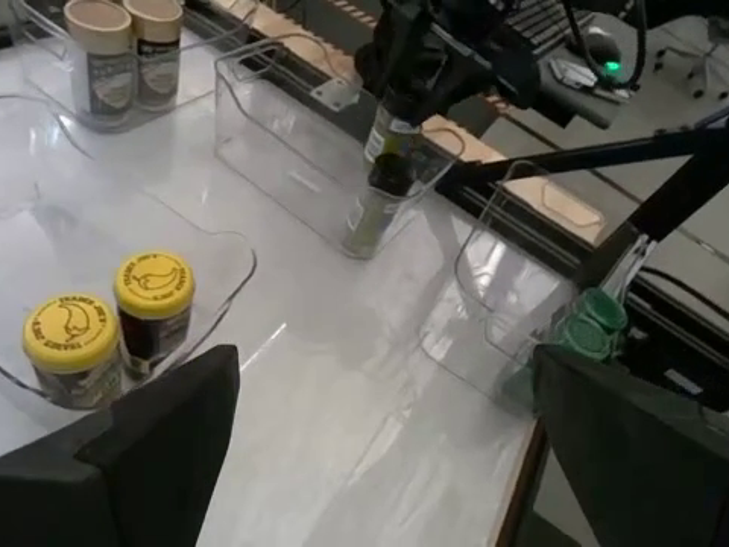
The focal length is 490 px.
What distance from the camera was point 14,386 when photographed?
34.5cm

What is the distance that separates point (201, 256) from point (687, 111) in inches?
162.81

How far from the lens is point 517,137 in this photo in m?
2.577

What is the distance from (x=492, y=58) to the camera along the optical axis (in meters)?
0.432

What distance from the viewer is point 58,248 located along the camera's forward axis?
0.425 metres

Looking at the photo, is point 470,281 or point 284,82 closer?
point 470,281

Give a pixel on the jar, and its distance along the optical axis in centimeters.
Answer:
(381, 160), 48.8 centimeters

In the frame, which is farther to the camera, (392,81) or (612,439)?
(392,81)

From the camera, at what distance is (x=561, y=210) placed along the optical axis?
0.724m

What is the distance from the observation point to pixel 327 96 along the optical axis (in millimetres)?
692

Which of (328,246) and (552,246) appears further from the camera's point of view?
(552,246)

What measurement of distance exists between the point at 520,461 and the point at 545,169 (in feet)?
1.092

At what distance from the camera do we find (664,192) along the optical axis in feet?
1.797

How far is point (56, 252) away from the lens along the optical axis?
42.2 centimetres

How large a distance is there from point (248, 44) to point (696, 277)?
2620 mm

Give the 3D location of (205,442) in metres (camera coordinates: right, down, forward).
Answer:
(-0.028, 0.030, 0.086)

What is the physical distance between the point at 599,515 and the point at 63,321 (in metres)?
0.283

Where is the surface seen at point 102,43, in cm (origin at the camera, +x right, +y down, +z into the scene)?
(-25.2, -22.1, 46.0)
